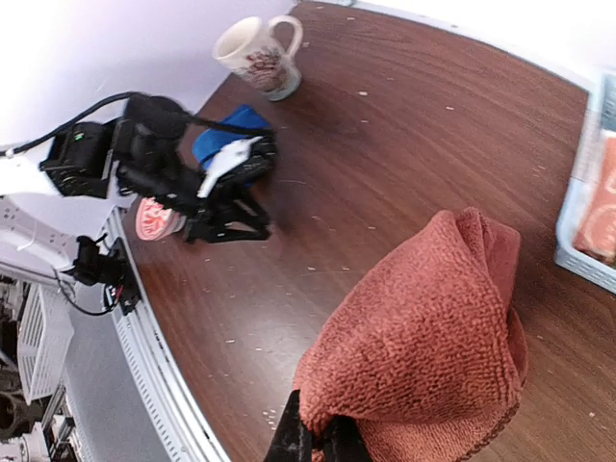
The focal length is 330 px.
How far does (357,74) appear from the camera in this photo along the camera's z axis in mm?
481

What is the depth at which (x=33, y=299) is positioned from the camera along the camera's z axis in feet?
2.171

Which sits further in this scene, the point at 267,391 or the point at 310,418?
the point at 267,391

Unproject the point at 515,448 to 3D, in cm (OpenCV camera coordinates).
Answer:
(20.4, 22.0, 23.2)

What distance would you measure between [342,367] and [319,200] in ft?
1.203

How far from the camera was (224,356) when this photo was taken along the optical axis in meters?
0.438

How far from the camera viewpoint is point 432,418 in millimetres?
84

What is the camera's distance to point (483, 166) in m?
0.343

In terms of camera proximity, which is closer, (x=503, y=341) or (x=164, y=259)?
(x=503, y=341)

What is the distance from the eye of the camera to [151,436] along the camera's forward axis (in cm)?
45.9

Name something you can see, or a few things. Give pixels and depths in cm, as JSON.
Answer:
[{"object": "towel", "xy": [432, 326], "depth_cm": 8.4}, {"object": "patterned mug", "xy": [258, 53], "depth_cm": 44.7}]

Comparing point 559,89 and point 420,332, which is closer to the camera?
point 420,332

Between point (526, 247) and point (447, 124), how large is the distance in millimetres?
185

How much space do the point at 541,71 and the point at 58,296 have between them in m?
1.201

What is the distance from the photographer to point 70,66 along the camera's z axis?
0.488 meters

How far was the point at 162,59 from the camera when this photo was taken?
614 millimetres

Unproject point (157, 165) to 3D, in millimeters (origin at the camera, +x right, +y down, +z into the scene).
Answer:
(-165, -68, 315)

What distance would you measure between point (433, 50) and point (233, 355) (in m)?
0.542
